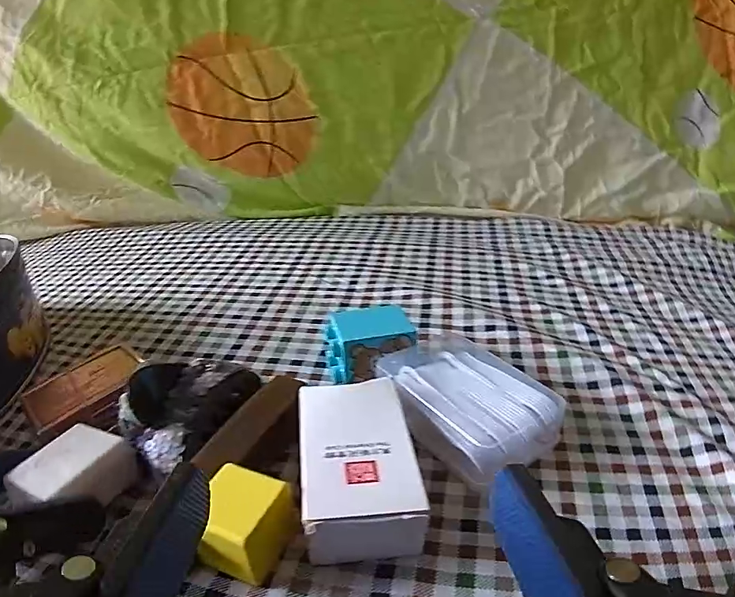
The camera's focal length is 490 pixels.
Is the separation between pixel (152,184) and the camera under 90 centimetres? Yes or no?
Yes.
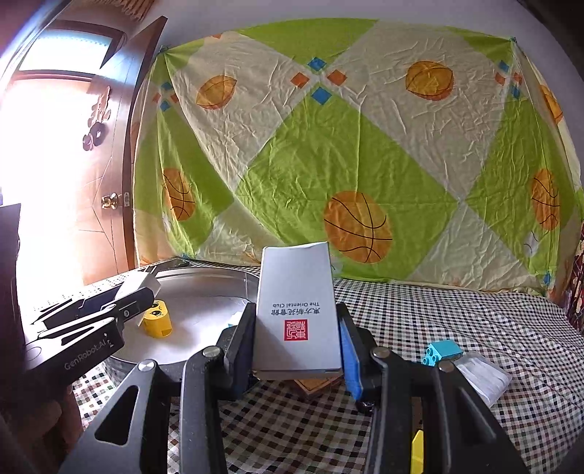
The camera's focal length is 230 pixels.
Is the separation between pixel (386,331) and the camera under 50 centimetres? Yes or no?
Yes.
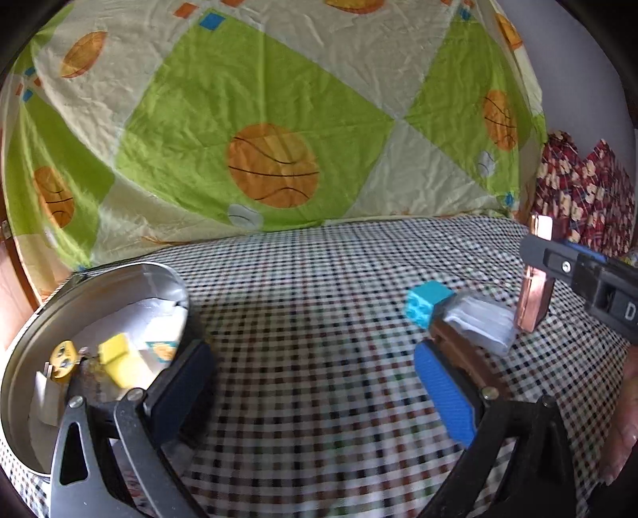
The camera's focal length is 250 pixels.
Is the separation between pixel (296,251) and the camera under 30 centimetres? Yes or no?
No.
